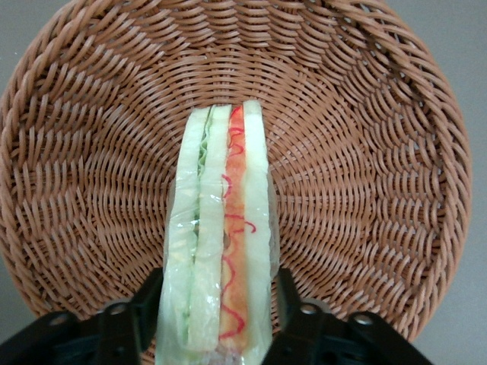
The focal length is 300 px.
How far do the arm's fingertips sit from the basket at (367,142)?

I estimate 13.7 centimeters.

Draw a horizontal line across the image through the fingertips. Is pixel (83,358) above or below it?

Pixel (83,358) appears below the fingertips in the image.

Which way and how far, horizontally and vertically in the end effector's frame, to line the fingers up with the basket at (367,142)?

Go 9.9 centimeters right and 7.5 centimeters up.

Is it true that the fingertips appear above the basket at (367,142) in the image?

No.

